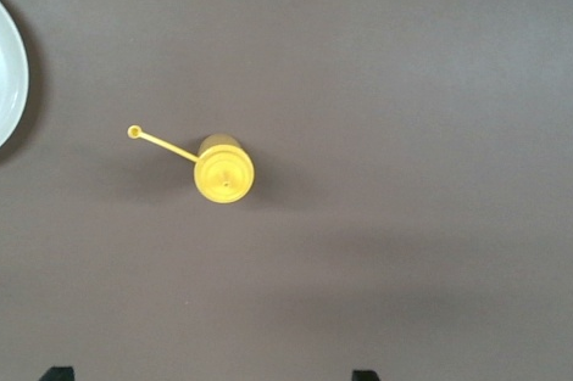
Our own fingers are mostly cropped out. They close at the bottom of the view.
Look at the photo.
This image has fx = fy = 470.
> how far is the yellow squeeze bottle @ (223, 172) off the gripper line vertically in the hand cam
up: 0.064 meters
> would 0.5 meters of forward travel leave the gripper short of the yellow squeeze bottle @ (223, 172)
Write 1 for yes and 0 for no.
0
